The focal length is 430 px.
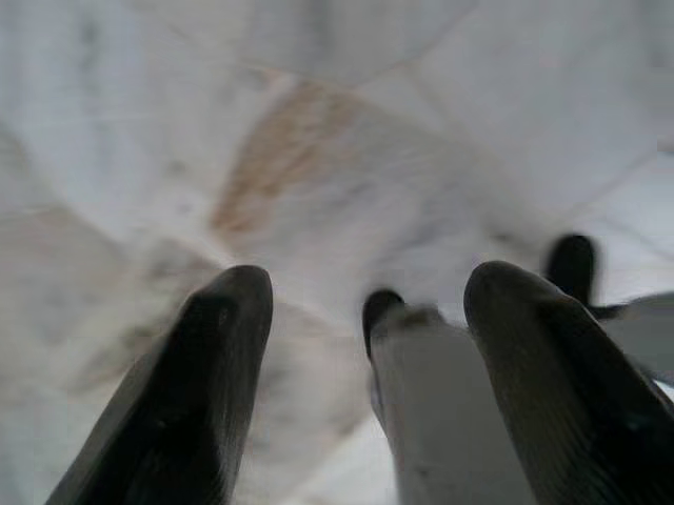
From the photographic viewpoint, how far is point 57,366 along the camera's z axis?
2.693 feet

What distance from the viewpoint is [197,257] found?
0.670 meters

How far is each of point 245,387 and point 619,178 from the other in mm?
667

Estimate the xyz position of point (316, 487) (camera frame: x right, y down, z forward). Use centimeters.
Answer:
(-3.9, 36.7, 67.7)

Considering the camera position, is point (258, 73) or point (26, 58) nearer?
point (258, 73)

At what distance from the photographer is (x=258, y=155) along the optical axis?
0.634m

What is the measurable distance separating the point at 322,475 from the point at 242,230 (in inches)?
15.78

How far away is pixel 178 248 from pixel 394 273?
1.129 feet

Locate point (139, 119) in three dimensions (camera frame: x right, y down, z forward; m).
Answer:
(-0.356, -0.241, 0.753)

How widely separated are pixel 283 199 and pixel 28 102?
0.603 metres

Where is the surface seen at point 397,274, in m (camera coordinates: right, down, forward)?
(0.083, 0.028, 0.630)

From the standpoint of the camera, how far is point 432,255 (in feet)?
2.044

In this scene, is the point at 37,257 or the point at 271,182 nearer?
the point at 271,182

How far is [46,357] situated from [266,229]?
54.5cm

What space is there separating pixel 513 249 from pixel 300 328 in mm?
332

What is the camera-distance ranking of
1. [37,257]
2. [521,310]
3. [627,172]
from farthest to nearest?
1. [37,257]
2. [627,172]
3. [521,310]

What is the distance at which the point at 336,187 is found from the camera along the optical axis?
62.4 cm

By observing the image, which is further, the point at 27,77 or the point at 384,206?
the point at 27,77

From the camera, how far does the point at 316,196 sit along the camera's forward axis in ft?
2.060

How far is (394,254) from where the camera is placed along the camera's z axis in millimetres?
628

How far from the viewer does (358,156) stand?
0.616 metres

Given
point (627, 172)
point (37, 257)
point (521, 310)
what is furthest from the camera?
point (37, 257)

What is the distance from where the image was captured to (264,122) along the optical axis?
631mm
